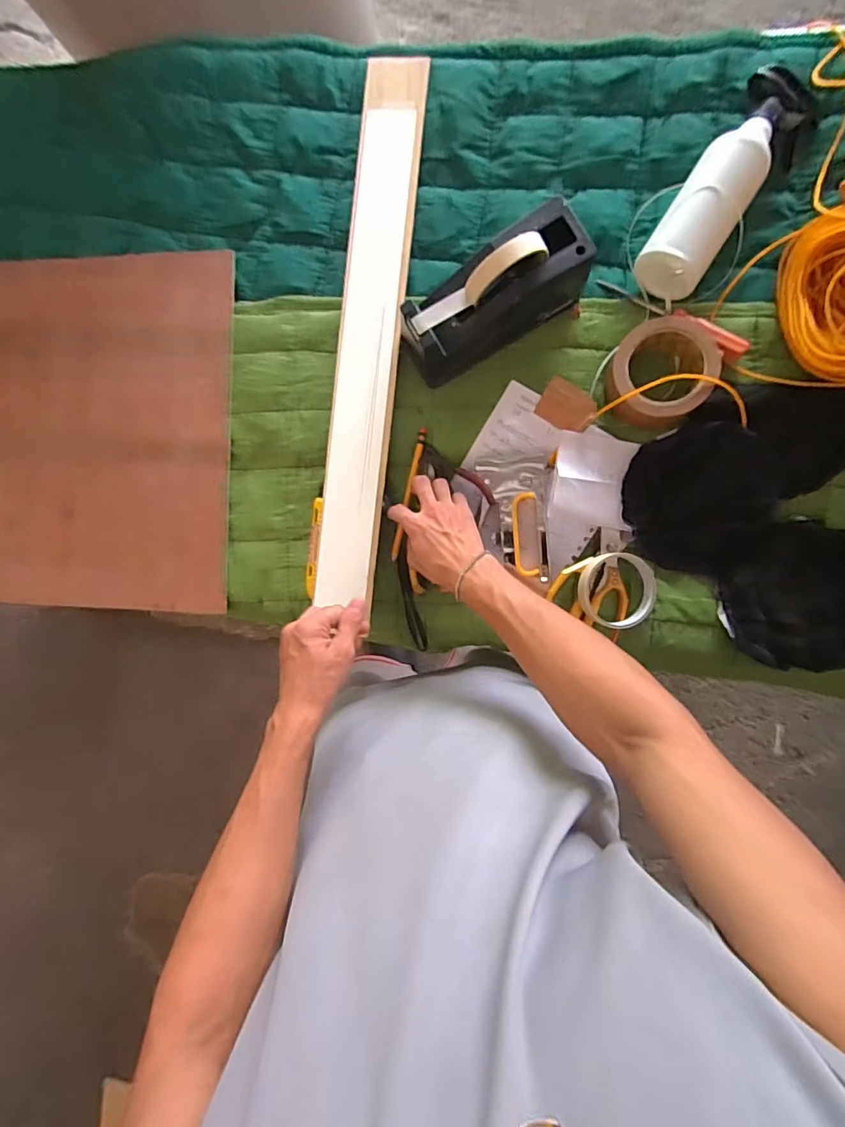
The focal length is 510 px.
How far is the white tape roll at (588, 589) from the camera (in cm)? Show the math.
Edges: (618, 551), (618, 631)
True size across the view ≈ 9.0 cm
Size in pixels = 631 - 551 = 80 px
Depth = focal length · true size / size in pixels = 510 · 9.0 / 80 = 57.4 cm
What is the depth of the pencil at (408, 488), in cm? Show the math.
Edges: (423, 428), (392, 561)
True size across the view ≈ 16.5 cm
Size in pixels = √((423 - 392)² + (561 - 428)²) = 137 px
Depth = focal length · true size / size in pixels = 510 · 16.5 / 137 = 61.4 cm
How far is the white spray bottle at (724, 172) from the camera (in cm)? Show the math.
Edges: (796, 76), (655, 299)
True size across the view ≈ 27.9 cm
Size in pixels = √((796 - 655)² + (299 - 76)²) = 264 px
Depth = focal length · true size / size in pixels = 510 · 27.9 / 264 = 53.9 cm
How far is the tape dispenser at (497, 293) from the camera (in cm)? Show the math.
Edges: (410, 355), (587, 234)
True size across the view ≈ 23.2 cm
Size in pixels = √((587 - 410)² + (355 - 234)²) = 214 px
Depth = focal length · true size / size in pixels = 510 · 23.2 / 214 = 55.3 cm
